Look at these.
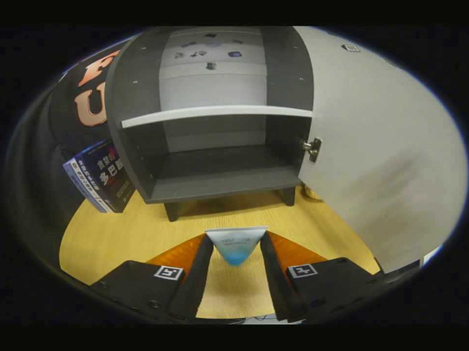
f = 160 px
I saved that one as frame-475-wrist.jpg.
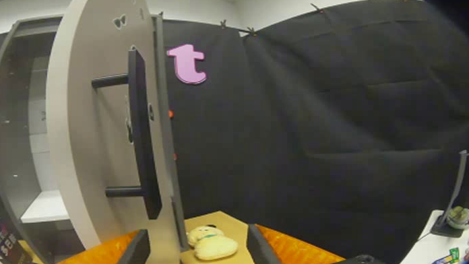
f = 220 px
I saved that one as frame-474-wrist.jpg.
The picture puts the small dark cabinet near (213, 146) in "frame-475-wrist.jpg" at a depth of 24.8 in.
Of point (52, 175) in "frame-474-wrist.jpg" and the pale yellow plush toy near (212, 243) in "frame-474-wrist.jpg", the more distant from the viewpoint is the pale yellow plush toy near (212, 243) in "frame-474-wrist.jpg".
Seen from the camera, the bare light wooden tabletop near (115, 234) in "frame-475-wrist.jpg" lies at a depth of 13.3 in.
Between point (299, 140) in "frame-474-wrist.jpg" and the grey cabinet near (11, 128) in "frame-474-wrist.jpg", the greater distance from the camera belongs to point (299, 140) in "frame-474-wrist.jpg".
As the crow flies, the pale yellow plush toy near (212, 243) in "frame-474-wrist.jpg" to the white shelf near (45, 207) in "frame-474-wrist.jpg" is 23.7 in.
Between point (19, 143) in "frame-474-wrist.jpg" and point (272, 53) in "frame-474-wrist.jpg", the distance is 55.6 in.
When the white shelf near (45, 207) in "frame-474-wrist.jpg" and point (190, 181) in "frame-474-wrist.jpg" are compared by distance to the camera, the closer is the white shelf near (45, 207) in "frame-474-wrist.jpg".
